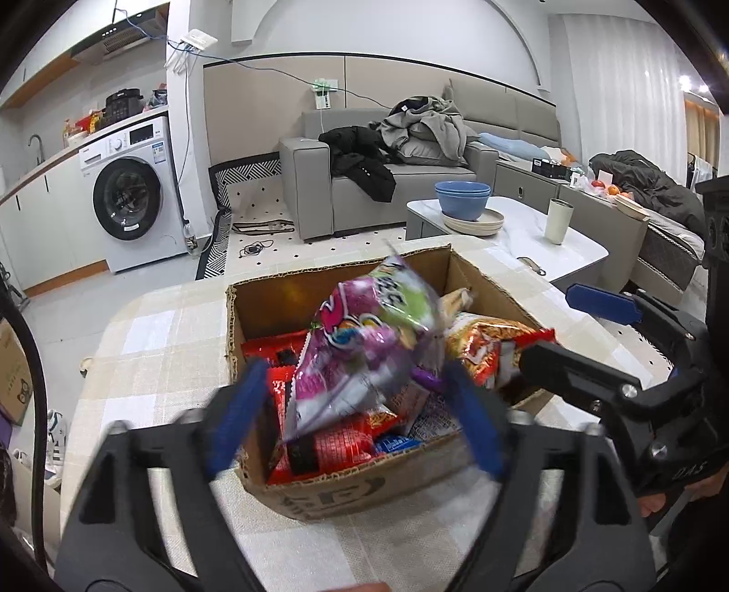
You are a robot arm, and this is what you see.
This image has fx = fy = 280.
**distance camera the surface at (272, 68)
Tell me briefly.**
153.4 centimeters or so.

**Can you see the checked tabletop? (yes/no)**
Yes

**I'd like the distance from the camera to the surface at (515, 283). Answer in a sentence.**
The surface at (515, 283) sits about 41.0 centimeters away.

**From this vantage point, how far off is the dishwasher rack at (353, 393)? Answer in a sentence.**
I can't tell, because I don't see any dishwasher rack.

